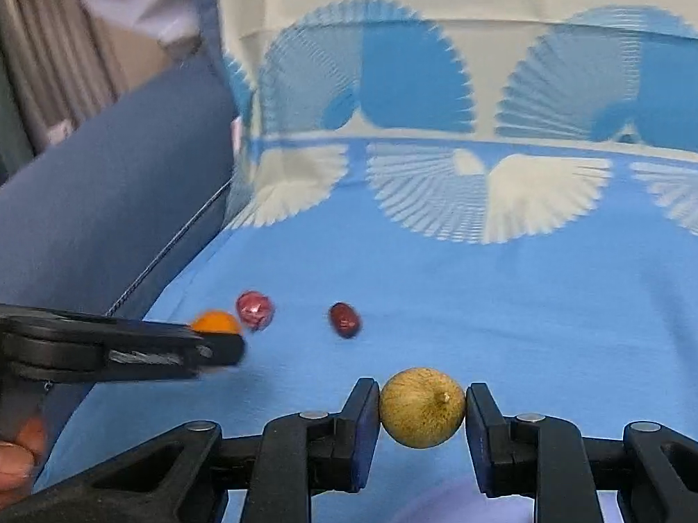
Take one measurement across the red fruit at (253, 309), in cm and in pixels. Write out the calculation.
Real size ≈ 3.7 cm
Opposite edges: (239, 295), (269, 325)
Size in pixels = √((269 - 239)² + (325 - 295)²) = 42 px
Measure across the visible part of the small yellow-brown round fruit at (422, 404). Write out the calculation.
Real size ≈ 2.1 cm
Opposite edges: (422, 367), (422, 449)
Size in pixels = 449 - 367 = 82 px
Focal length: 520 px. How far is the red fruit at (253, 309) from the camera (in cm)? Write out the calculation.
Depth = focal length × real size / size in pixels = 520 × 3.7 / 42 = 45.8 cm
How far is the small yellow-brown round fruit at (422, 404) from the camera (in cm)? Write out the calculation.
Depth = focal length × real size / size in pixels = 520 × 2.1 / 82 = 13.3 cm
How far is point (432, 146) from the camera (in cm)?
58.6
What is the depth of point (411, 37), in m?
0.53
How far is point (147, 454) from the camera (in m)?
0.08
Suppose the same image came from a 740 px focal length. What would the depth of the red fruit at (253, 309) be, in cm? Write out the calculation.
Depth = focal length × real size / size in pixels = 740 × 3.7 / 42 = 65.2 cm
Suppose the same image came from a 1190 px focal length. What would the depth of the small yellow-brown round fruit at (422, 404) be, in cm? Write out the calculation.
Depth = focal length × real size / size in pixels = 1190 × 2.1 / 82 = 30.5 cm
